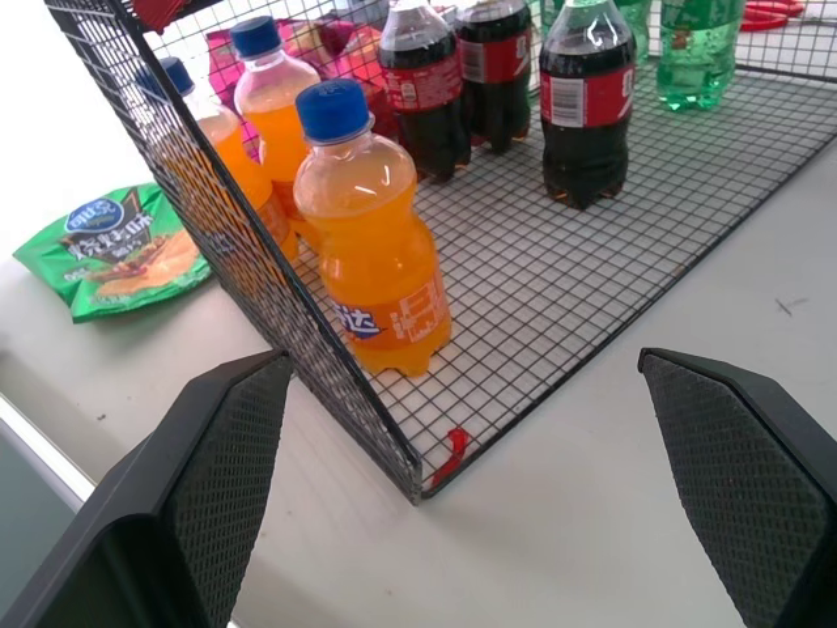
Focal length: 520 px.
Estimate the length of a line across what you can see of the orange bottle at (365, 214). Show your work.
True span ~ 16.0 cm
Opposite edges: (322, 83), (418, 375)
Apparent span = sqrt((418 - 322)**2 + (375 - 83)**2) = 307 px
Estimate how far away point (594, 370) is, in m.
0.279
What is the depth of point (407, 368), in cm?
29.6
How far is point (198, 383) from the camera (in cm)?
7.9
